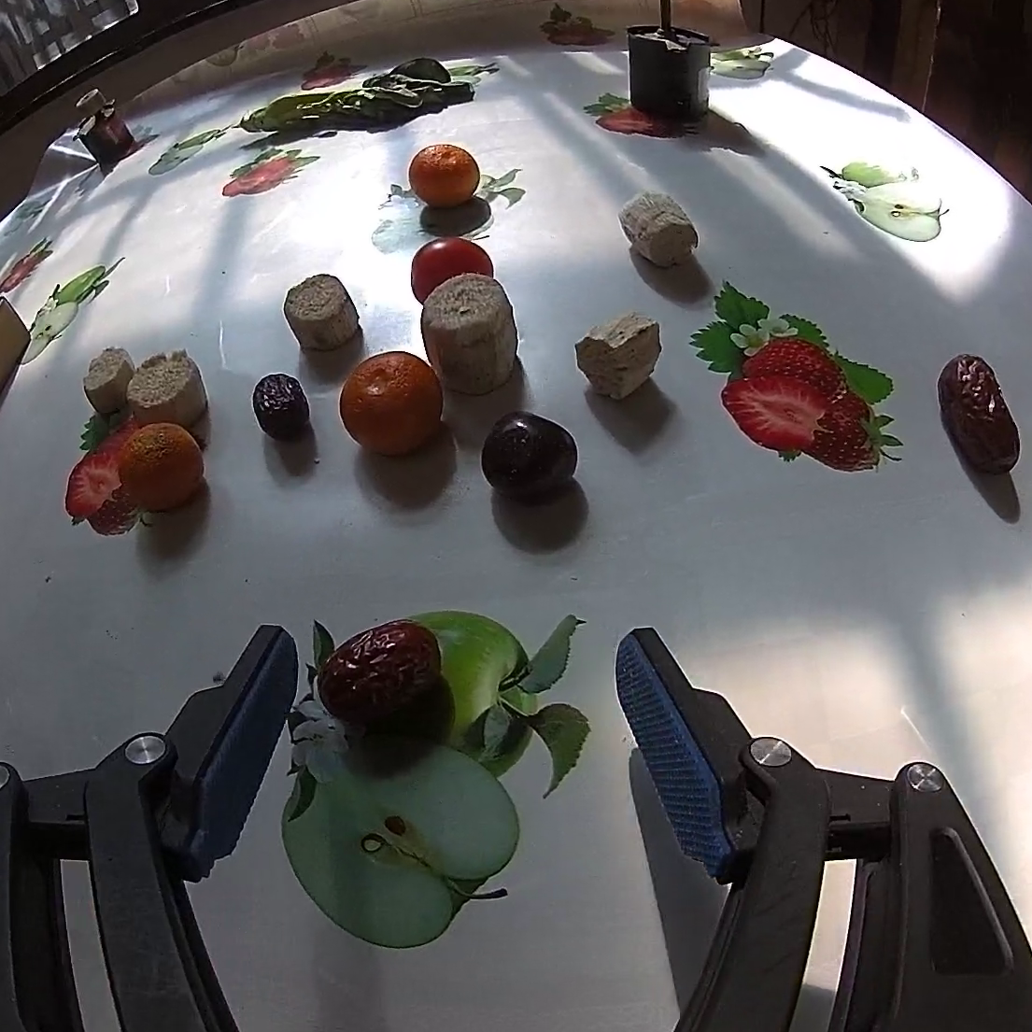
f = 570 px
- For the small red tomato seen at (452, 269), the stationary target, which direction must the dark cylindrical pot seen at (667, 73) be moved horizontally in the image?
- Left
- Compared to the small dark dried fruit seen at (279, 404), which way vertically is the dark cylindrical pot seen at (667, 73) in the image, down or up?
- Up
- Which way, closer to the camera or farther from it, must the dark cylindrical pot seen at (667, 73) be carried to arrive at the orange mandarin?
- Closer
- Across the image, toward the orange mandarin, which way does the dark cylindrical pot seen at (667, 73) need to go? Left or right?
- Left
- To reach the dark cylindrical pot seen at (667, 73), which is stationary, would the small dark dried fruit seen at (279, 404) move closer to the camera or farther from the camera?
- Farther
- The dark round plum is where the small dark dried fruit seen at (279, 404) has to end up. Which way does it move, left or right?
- Right
